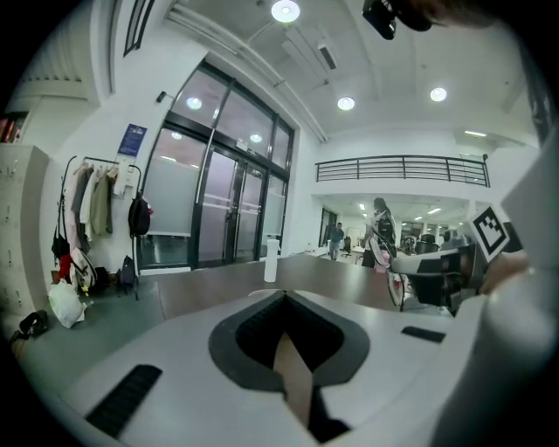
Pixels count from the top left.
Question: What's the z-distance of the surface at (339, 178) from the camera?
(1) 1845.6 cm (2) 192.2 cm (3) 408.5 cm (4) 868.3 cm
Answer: 3

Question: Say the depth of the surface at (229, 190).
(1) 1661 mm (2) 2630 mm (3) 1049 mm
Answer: 2

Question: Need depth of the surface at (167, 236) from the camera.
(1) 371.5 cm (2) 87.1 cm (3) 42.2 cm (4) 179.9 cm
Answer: 4

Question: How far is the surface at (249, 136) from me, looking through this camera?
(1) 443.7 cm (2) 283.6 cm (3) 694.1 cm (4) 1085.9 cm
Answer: 2

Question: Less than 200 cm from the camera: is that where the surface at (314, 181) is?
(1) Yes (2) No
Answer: 2

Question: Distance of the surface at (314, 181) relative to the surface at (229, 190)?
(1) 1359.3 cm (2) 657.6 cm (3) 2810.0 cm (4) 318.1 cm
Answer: 4

